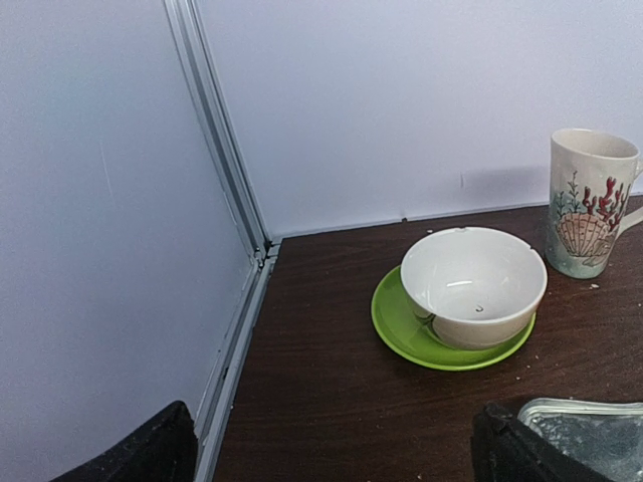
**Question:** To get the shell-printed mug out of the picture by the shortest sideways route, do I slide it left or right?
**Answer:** right

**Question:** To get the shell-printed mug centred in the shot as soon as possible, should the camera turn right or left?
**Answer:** right

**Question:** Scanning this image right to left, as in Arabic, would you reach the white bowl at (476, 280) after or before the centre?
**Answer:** before

